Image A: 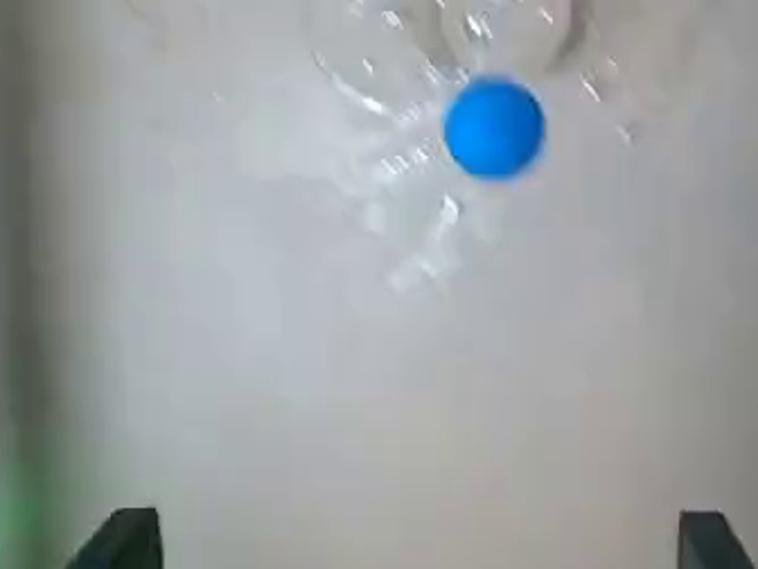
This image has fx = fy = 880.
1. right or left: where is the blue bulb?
Right
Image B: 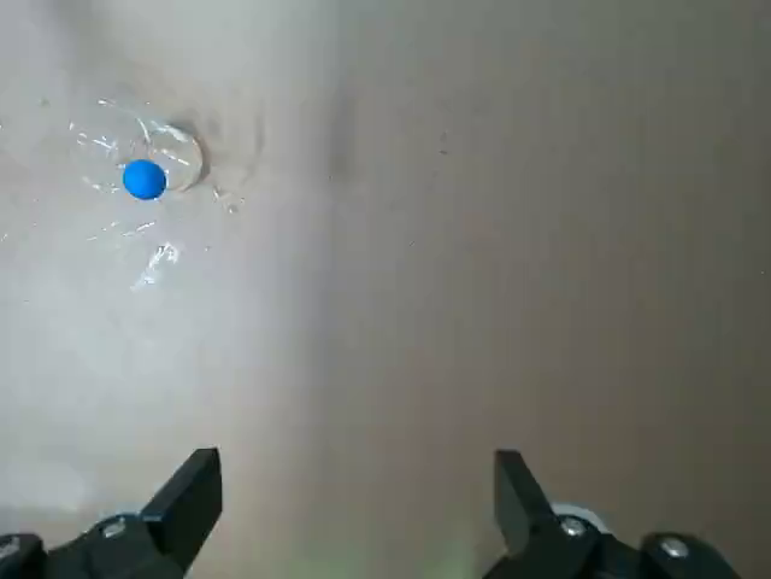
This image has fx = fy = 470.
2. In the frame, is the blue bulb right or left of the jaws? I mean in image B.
Left
